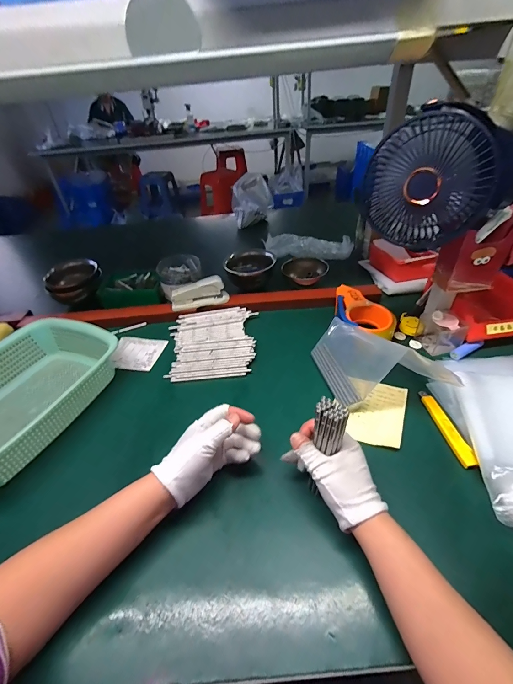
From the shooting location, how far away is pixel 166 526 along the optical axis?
37.4cm

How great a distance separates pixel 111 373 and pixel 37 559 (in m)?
0.317

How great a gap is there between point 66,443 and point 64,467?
0.039 metres

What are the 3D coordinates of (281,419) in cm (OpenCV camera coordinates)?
(4.0, 12.5, 50.4)

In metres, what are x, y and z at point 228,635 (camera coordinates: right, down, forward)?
(-0.027, 0.283, 0.304)

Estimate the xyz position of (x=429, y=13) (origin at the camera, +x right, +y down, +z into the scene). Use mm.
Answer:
(193, -368, 353)

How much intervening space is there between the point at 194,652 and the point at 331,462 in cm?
21.8

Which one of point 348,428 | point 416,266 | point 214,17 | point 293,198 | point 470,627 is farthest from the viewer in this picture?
point 293,198

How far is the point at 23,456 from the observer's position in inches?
17.27

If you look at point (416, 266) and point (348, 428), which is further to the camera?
point (416, 266)

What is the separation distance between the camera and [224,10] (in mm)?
336

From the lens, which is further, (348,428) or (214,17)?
(348,428)

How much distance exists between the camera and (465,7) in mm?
350

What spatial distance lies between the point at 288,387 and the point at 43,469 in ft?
1.275

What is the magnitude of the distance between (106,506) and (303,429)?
23.3 cm

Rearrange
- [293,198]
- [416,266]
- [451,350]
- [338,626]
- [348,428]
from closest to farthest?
1. [338,626]
2. [348,428]
3. [451,350]
4. [416,266]
5. [293,198]

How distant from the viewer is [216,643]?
299 millimetres

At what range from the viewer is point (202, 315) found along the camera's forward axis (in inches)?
27.28

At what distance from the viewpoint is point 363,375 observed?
0.461 meters

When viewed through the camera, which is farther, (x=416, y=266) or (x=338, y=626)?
(x=416, y=266)

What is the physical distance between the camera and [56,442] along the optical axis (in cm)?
48.0

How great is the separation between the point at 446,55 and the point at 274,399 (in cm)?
58.1

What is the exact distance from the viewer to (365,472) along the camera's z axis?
0.341 m
